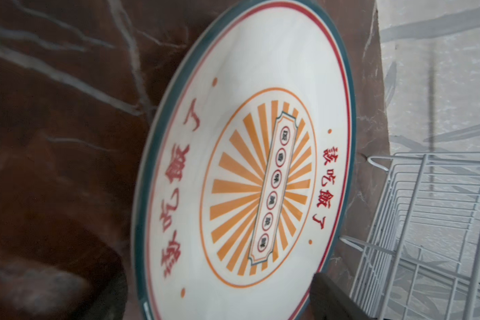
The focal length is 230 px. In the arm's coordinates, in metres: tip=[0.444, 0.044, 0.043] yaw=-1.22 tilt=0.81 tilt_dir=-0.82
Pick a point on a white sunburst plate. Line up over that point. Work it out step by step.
White sunburst plate: pixel (244, 178)
Where the gripper would land: (191, 264)
Offset right in the image ≈ 0.042 m
Offset up in the image ≈ 0.030 m
Image right, in the arm's axes = (cos(yaw), sin(yaw)) = (cos(-1.22), sin(-1.22)) = (0.344, -0.939)
Image up, in the arm's axes = (-sin(yaw), cos(yaw)) = (0.939, 0.344)
Move = offset right × image right + offset up × image up = 0.042 × (0.344, -0.939) + 0.030 × (0.939, 0.344) = (0.043, -0.029) m
New position = tip + move = (0.444, 0.044) + (0.043, -0.029) = (0.487, 0.015) m
Length of the move = √(0.043² + (-0.029)²) = 0.052 m
Lined up before moving (within 0.02 m)? 0.052 ≥ 0.02, so no
